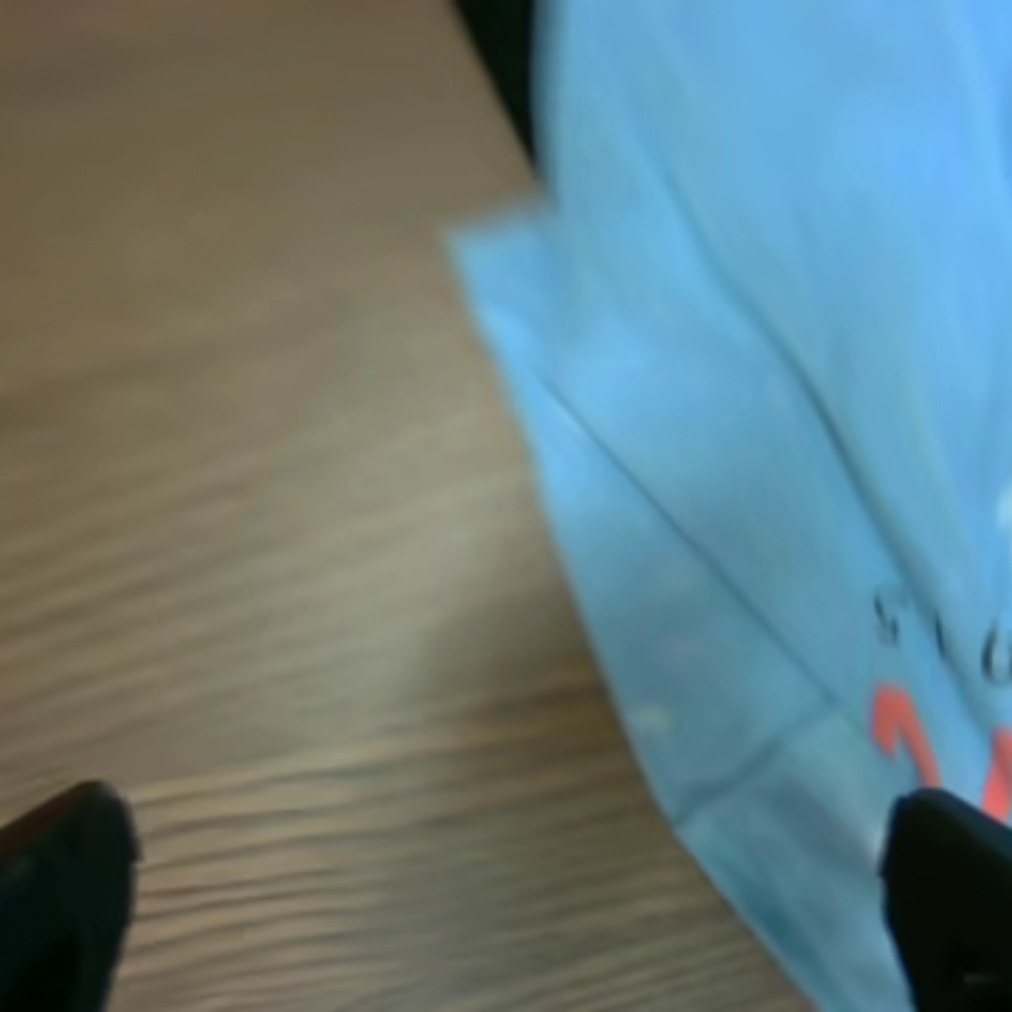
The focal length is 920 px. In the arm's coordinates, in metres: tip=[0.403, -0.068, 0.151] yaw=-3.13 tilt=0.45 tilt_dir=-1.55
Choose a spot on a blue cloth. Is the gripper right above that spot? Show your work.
Blue cloth: pixel (943, 299)
Going straight down, the gripper lands at: (510, 641)
Offset right in the picture: about 0.111 m
Offset up in the picture: about 0.092 m
Picture right, in the arm's axes = (cos(yaw), sin(yaw)) = (cos(-3.13), sin(-3.13)) = (-1.000, -0.012)
Picture up, in the arm's axes = (-sin(yaw), cos(yaw)) = (0.012, -1.000)
Move = offset right * picture right + offset up * picture up = 0.111 * (-1.000, -0.012) + 0.092 * (0.012, -1.000) = (-0.110, -0.093) m
New position = tip + move = (0.403, -0.068) + (-0.110, -0.093) = (0.293, -0.161) m
Distance to move = sqrt((-0.110)^2 + (-0.093)^2) = 0.144 m
Lined up (within 0.02 m)? 0.144 >= 0.02, so no
